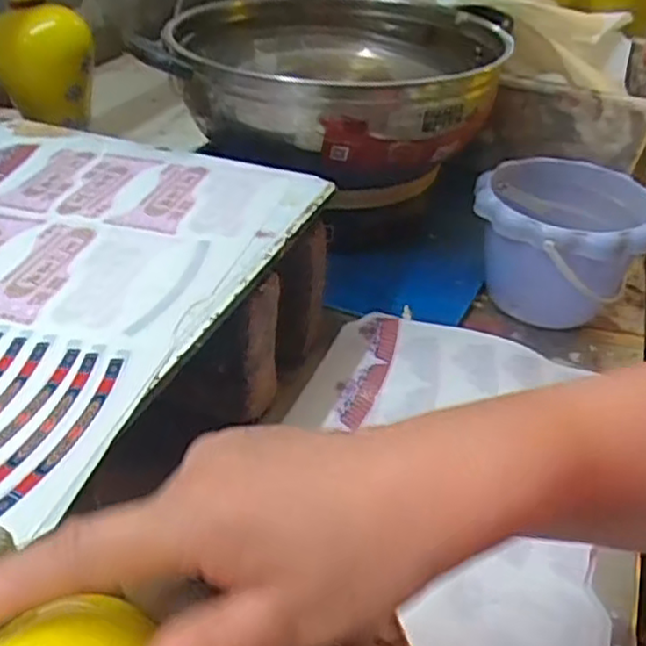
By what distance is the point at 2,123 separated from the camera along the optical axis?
639 mm

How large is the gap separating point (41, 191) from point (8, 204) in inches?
1.09

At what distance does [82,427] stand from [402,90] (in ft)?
1.239

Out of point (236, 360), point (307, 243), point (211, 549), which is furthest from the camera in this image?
point (307, 243)

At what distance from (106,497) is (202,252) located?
0.172 m

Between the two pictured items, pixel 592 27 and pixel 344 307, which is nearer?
pixel 344 307

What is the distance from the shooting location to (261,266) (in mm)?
454

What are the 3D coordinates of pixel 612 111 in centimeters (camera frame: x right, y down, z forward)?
(32.9, -24.0, 78.9)

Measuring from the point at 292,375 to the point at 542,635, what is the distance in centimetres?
27.1

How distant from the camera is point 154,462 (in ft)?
1.594

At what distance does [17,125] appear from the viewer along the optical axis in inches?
25.09

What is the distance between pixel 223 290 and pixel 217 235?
0.063 metres

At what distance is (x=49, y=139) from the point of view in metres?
0.614

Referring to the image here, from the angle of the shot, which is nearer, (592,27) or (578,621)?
(578,621)

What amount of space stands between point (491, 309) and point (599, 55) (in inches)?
27.64

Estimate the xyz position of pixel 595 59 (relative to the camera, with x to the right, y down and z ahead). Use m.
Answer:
(0.447, -0.433, 1.137)

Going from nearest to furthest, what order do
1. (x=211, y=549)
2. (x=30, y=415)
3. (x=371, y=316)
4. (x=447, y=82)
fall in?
(x=211, y=549)
(x=30, y=415)
(x=447, y=82)
(x=371, y=316)

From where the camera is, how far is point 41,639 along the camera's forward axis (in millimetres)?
205

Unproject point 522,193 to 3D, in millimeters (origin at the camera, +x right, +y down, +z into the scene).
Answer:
(197, -128, 684)

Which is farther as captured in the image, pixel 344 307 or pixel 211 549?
pixel 344 307

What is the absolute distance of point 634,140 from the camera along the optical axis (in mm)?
828

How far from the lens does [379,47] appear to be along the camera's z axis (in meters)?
0.864

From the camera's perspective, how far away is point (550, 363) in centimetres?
59.7
